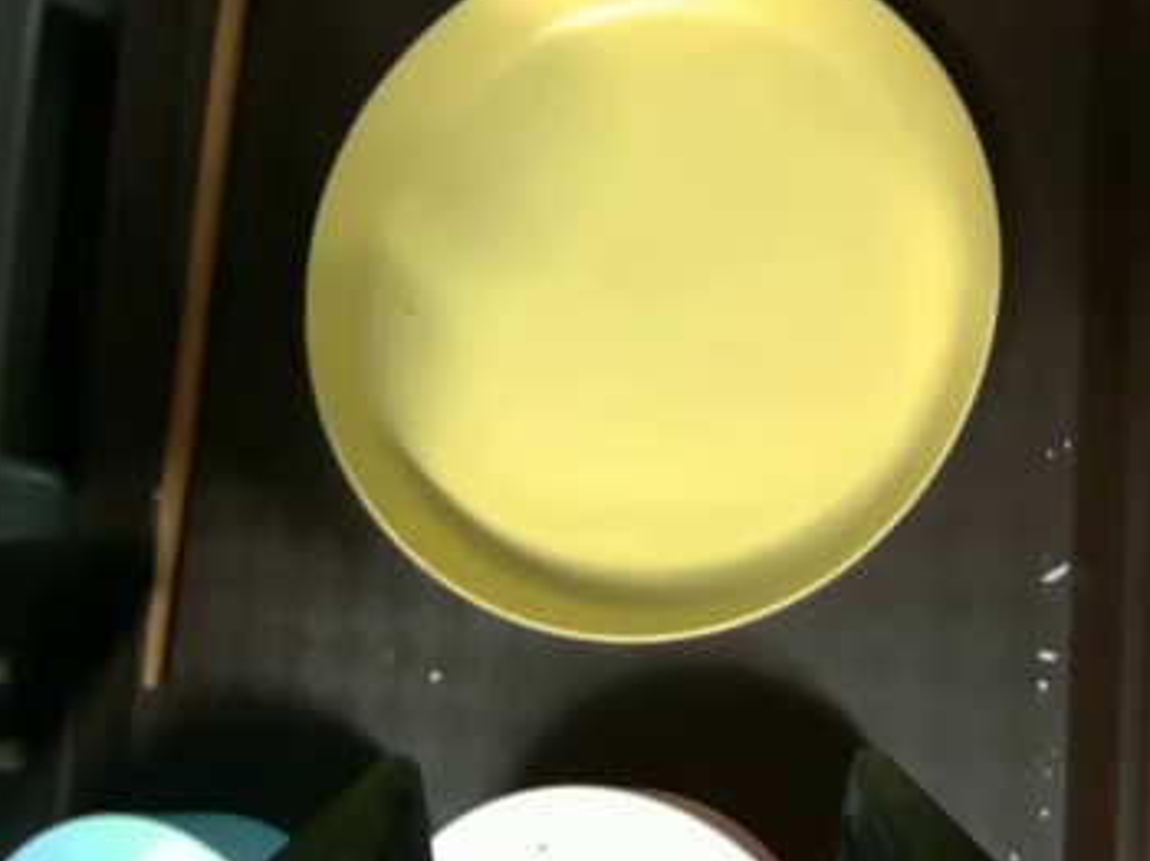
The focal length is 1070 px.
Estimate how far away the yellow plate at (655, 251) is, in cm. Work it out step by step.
Actual size ≈ 18.7 cm
Opposite edges: (310, 285), (997, 285)
Size in pixels = 997 - 310 = 687 px
Depth = focal length * actual size / size in pixels = 1070 * 18.7 / 687 = 29.1 cm
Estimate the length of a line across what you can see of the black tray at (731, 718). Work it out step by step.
Actual size ≈ 31.0 cm
Opposite edges: (92, 341), (1145, 411)
Size in pixels = sqrt((1145 - 92)^2 + (411 - 341)^2) = 1055 px
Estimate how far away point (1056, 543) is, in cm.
25.7
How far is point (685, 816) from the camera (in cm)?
23.3
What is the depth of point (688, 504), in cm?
28.4
